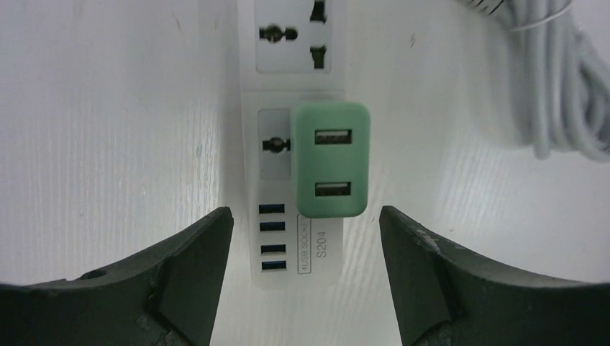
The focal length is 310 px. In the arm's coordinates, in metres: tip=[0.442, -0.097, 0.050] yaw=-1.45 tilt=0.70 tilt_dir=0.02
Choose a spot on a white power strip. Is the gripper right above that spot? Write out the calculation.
White power strip: pixel (288, 253)
Going straight down, the gripper lands at: (304, 208)
Offset right in the image: about -0.008 m
Offset up in the image: about -0.024 m
Image right, in the arm's axes = (cos(yaw), sin(yaw)) = (cos(-1.45), sin(-1.45)) = (0.121, -0.993)
Image up, in the arm's axes = (-sin(yaw), cos(yaw)) = (0.993, 0.121)
Move = offset right * image right + offset up * image up = -0.008 * (0.121, -0.993) + (-0.024) * (0.993, 0.121) = (-0.025, 0.005) m
Target = tip + move = (0.442, -0.097) + (-0.025, 0.005) = (0.417, -0.092) m
Length of the move = sqrt((-0.025)^2 + 0.005^2) = 0.025 m
Lined up (within 0.02 m)? 0.025 >= 0.02, so no
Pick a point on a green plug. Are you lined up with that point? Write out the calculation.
Green plug: pixel (331, 161)
Going straight down, the gripper lands at: (304, 208)
Offset right in the image: about 0.006 m
Offset up in the image: about 0.032 m
Image right, in the arm's axes = (cos(yaw), sin(yaw)) = (cos(-1.45), sin(-1.45)) = (0.121, -0.993)
Image up, in the arm's axes = (-sin(yaw), cos(yaw)) = (0.993, 0.121)
Move = offset right * image right + offset up * image up = 0.006 * (0.121, -0.993) + 0.032 * (0.993, 0.121) = (0.033, -0.002) m
Target = tip + move = (0.442, -0.097) + (0.033, -0.002) = (0.475, -0.099) m
Length of the move = sqrt(0.033^2 + (-0.002)^2) = 0.033 m
Lined up (within 0.02 m)? 0.033 >= 0.02, so no
